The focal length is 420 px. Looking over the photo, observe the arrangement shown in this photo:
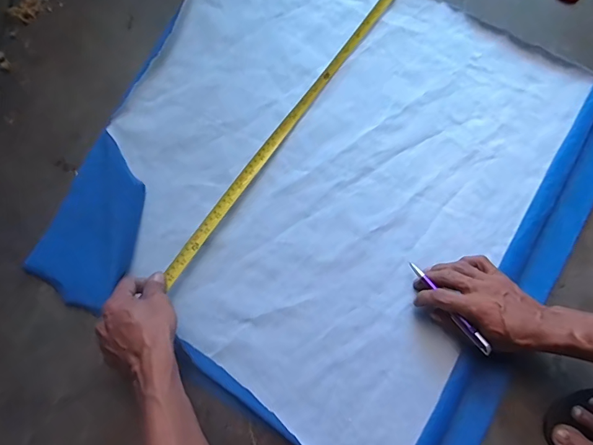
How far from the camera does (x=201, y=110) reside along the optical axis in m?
0.610

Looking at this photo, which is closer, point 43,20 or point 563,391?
point 563,391

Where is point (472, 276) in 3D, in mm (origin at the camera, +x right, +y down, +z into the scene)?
(216, 66, 498)

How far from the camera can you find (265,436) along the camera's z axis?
530 mm

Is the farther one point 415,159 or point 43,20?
point 43,20

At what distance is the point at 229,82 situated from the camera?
0.615 meters

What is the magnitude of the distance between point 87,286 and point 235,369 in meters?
0.224

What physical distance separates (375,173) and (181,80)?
30.9cm

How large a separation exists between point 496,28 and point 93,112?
23.16 inches

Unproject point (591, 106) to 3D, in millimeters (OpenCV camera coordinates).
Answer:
(417, -163, 573)

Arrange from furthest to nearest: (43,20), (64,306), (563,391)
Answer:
(43,20), (64,306), (563,391)

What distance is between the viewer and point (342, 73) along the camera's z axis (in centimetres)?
60.6

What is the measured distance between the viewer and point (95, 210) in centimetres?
58.4

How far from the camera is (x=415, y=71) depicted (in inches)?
23.96

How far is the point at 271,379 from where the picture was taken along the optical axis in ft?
1.757

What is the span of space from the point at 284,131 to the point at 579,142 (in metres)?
0.412

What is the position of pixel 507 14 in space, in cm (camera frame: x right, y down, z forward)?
(30.9, -30.4, 60.4)

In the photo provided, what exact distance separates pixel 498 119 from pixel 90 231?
585 millimetres

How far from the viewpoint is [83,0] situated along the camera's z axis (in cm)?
64.5

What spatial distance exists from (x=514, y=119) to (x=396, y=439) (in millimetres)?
468

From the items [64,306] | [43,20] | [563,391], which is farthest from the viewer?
[43,20]

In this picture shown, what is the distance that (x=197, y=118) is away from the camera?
60.8 centimetres
